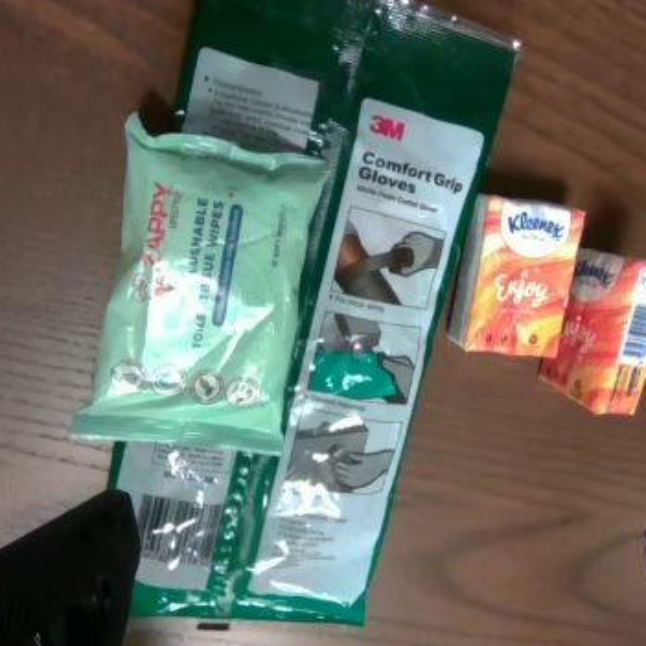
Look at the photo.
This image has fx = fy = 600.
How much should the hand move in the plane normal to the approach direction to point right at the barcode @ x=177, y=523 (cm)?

9.7 cm left / 13.4 cm down

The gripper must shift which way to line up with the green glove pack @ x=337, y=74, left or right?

left

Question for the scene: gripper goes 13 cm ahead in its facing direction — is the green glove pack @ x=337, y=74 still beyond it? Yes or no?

yes

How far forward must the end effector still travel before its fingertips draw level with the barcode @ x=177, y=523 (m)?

0.133 m

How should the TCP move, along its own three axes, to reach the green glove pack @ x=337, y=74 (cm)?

2.2 cm left / 5.3 cm up / 20.2 cm forward

